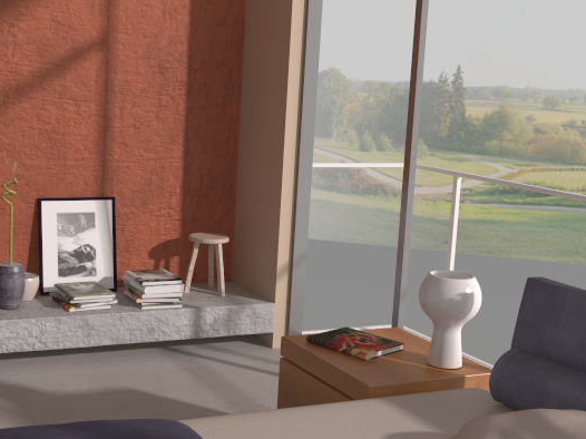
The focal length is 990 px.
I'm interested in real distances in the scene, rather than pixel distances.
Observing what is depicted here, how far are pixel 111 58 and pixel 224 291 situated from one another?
1511 millimetres

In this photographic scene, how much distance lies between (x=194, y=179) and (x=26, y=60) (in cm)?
126

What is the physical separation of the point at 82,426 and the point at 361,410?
0.90 metres

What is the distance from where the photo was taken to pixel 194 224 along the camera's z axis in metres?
6.05

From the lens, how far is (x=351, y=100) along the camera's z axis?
22429mm

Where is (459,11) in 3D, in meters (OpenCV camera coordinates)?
(3.57, -4.49, 21.74)

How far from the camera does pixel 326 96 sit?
73.8 feet

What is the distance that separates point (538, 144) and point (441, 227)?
2727mm

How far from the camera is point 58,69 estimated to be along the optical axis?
5.47 meters

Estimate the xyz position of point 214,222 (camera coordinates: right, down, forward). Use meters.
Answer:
(-0.49, 0.02, 6.11)

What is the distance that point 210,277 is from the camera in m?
6.00

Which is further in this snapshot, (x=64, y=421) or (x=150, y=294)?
(x=150, y=294)

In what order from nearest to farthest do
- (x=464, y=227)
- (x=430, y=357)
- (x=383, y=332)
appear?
(x=430, y=357) < (x=383, y=332) < (x=464, y=227)

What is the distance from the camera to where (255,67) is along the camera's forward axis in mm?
5883

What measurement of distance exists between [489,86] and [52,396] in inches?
722

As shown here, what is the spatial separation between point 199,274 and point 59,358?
1153 mm

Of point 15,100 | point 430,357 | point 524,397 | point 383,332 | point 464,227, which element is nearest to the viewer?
point 524,397

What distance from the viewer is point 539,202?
22011 mm

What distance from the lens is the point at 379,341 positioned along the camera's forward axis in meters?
3.90

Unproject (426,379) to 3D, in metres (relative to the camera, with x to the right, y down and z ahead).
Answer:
(0.46, 0.56, 3.56)

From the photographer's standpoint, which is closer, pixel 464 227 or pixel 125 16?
pixel 125 16

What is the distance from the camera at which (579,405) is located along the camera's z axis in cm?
298

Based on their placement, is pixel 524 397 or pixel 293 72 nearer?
pixel 524 397
